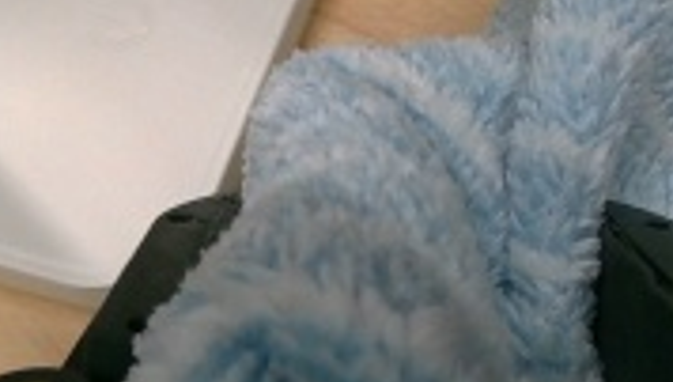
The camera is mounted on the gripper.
Determine whether pixel 587,304 is located at a distance greater than 2 inches from the camera. Answer yes or no.
=> Yes.
When you look at this photo, can you tell me which of the two, pixel 149,319 or pixel 637,179, is positioned farther away from the camera that took it?
=> Pixel 637,179.
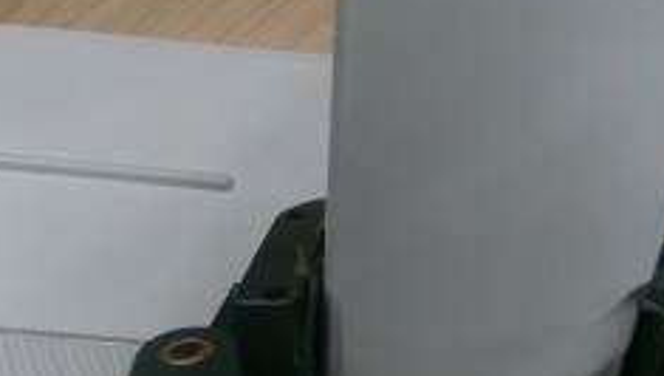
Determine whether pixel 202,111 is located at a distance greater than 3 inches from the camera. Answer yes or no.
=> Yes.
